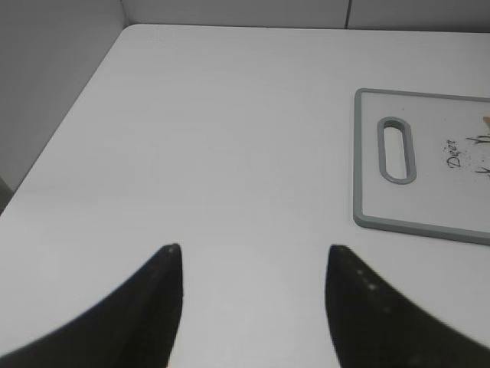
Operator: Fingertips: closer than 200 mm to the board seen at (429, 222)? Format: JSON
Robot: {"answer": false}
